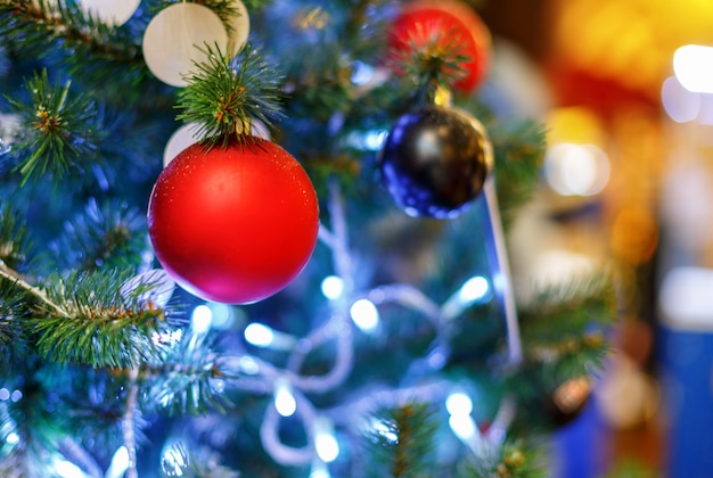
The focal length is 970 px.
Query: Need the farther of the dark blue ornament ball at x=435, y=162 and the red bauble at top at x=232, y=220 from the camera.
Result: The dark blue ornament ball, it's more distant.
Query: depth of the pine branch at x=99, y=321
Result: The pine branch at x=99, y=321 sits about 17 in away.
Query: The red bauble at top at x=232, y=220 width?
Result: 3 in or so.
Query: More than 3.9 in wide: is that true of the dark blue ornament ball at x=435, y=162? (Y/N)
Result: N
